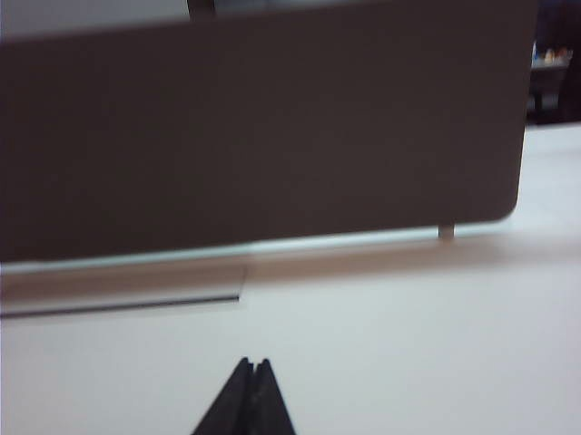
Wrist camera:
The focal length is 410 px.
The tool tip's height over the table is 0.230 metres.
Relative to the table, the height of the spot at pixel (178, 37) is 0.320 metres.
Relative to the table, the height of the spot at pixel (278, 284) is 0.000 metres.
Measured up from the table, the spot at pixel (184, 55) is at 0.300 metres.
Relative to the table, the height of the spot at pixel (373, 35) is 0.300 metres.
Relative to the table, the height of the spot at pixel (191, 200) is 0.104 metres.
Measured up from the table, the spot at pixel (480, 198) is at 0.076 metres.
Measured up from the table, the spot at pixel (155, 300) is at 0.000 metres.
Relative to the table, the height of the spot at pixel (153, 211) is 0.090 metres.
